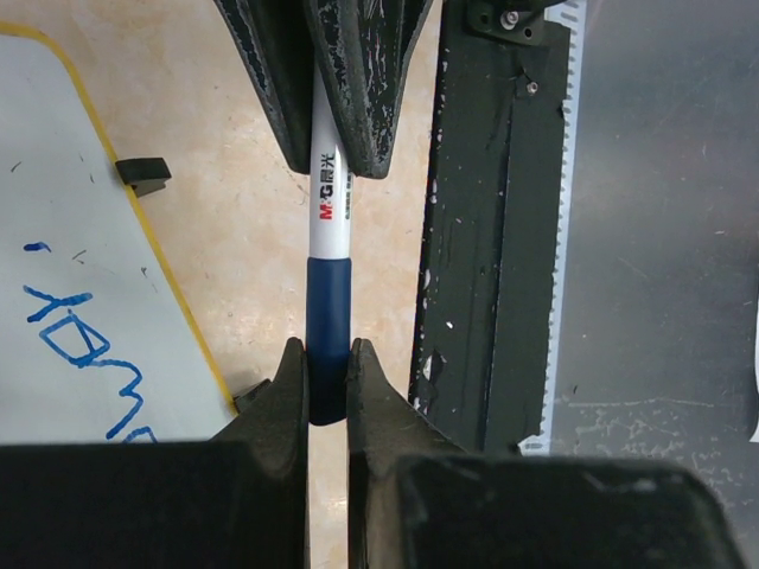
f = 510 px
How far is it from the fingertips to the whiteboard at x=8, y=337? (in inches) About 5.2 inches from the whiteboard.
how far the marker at x=330, y=266 from gripper fingers
(in inches) It's 1.4 inches.
